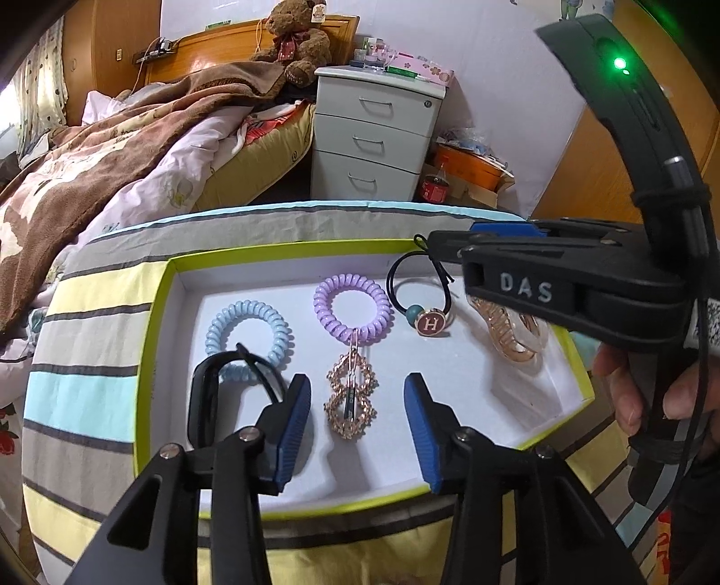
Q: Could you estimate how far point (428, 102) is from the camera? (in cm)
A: 62.1 centimetres.
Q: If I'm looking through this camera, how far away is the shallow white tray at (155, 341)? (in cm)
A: 12.7 centimetres.
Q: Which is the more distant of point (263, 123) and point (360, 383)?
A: Point (263, 123).
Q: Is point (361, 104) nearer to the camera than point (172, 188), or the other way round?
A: Point (172, 188).
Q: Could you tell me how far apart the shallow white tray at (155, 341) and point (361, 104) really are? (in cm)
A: 86.2 centimetres.
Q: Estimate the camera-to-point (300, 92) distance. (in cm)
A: 72.9 centimetres.
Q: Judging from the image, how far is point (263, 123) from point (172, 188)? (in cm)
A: 43.7 centimetres.
